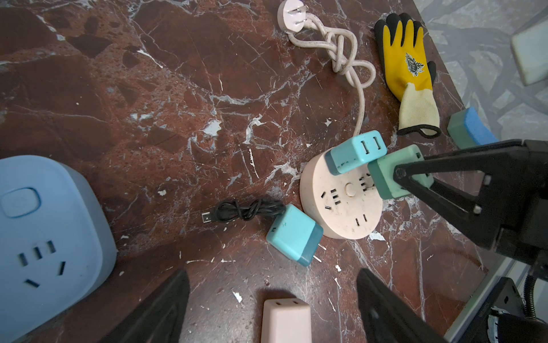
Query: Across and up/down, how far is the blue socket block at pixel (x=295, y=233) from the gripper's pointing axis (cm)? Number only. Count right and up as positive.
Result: [2.3, -4.7]
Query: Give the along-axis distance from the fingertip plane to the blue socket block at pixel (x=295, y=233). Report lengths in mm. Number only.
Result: 78
